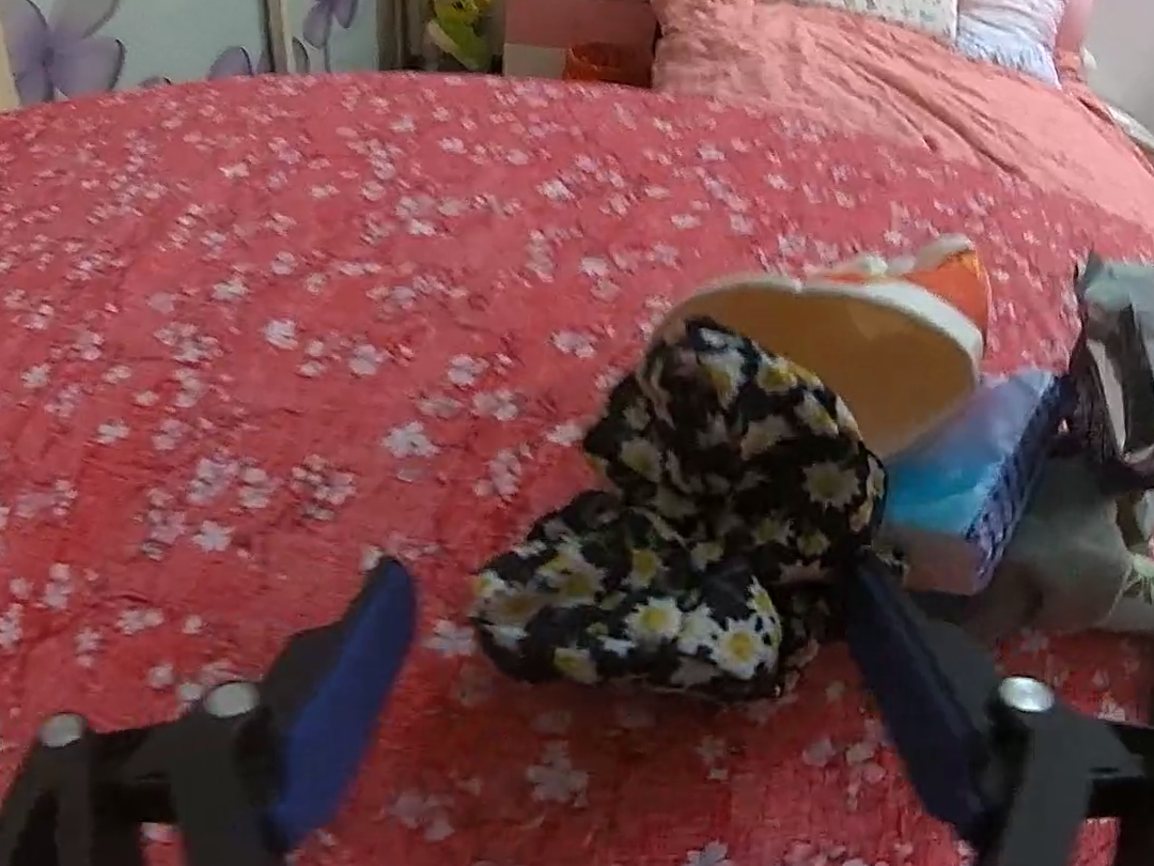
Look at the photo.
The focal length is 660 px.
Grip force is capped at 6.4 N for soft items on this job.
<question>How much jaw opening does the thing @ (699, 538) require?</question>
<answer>I'd say 6 cm.</answer>
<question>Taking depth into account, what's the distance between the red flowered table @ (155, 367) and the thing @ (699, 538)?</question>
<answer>The distance is about 17 cm.</answer>
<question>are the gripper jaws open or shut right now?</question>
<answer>open</answer>
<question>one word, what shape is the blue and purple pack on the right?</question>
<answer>rectangular</answer>
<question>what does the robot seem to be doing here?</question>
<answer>It looks like it's about to pick up the black floral fabric item between its jaws.</answer>
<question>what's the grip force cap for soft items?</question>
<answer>The grip force cap for soft items is 6.4 N.</answer>
